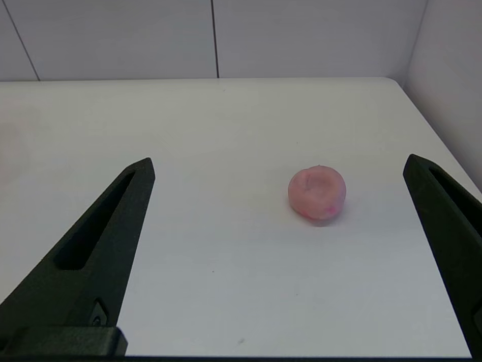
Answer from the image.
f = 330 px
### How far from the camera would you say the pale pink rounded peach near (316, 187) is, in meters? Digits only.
0.34

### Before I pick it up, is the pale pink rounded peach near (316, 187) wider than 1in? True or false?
true

